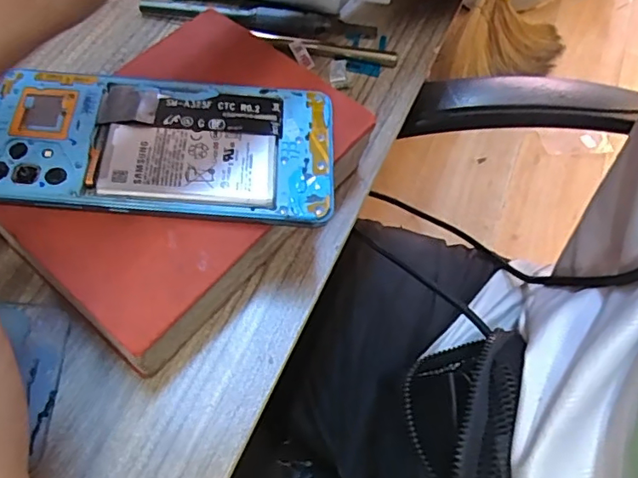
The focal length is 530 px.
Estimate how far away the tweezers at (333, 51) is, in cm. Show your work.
Edges: (250, 33), (398, 59)
Actual span across the view ≈ 9.4 cm
Span in pixels = √((398 - 250)² + (59 - 33)²) = 150 px
Depth = focal length × actual span / span in pixels = 530 × 9.4 / 150 = 33.2 cm
